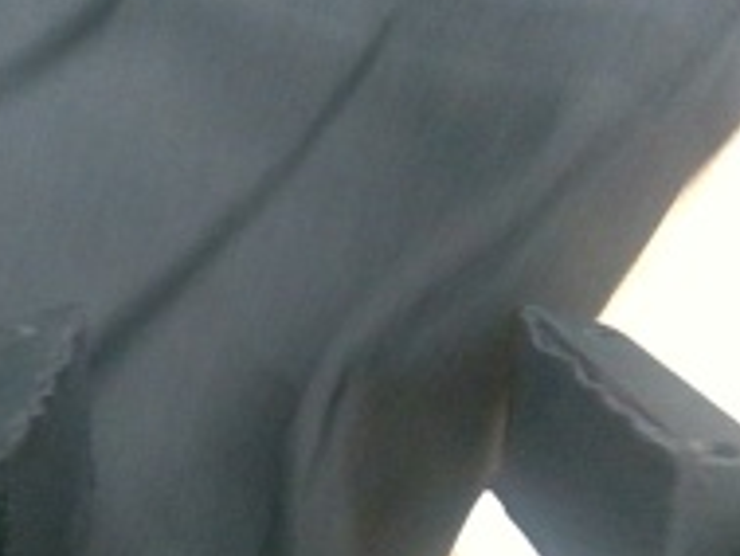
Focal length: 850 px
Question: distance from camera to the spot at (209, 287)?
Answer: about 168 millimeters

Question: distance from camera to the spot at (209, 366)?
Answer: about 163 millimeters

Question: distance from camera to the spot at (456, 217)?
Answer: about 170 millimeters

